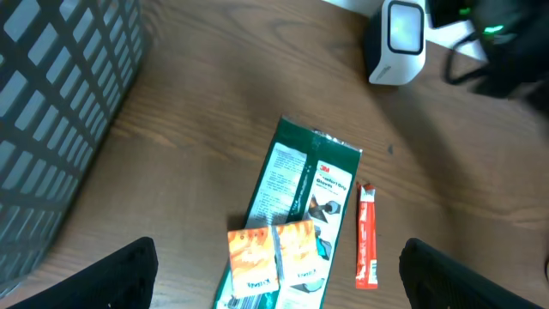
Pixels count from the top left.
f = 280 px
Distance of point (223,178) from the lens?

Roughly 15.3 inches.

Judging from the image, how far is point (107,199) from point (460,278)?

I get 14.9 inches.

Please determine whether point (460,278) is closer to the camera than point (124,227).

Yes

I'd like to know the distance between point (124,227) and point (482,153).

I get 24.4 inches.

